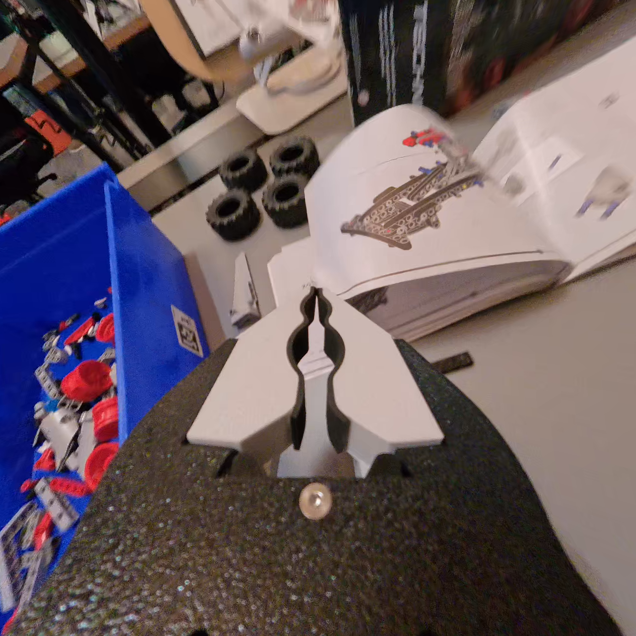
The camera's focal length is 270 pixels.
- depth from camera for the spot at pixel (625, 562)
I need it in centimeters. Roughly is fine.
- 12 centimeters from the camera.
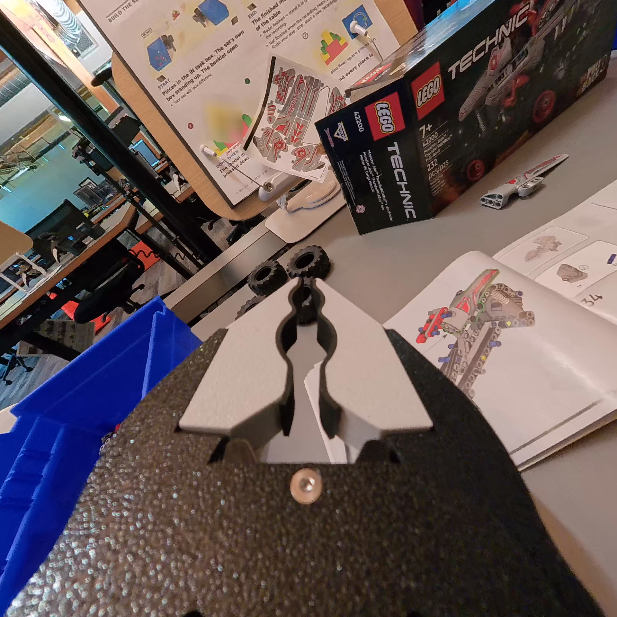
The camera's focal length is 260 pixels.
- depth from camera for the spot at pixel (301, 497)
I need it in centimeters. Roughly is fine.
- 5 centimeters from the camera.
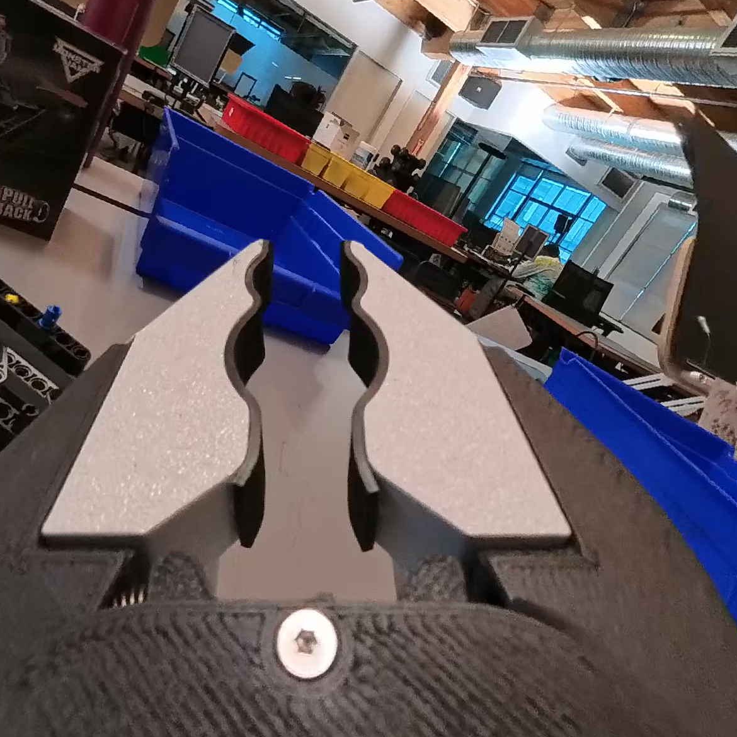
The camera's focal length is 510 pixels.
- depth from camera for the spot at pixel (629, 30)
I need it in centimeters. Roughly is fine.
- 392 centimeters from the camera.
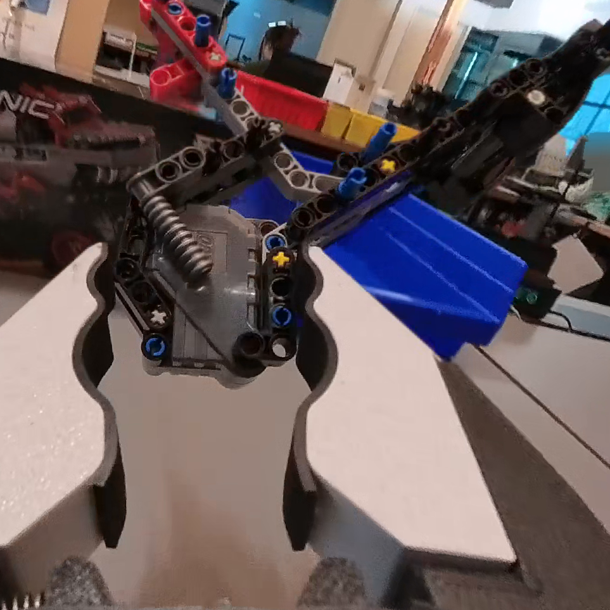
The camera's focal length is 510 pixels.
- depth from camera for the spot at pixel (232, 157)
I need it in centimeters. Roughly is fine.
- 15 centimeters from the camera.
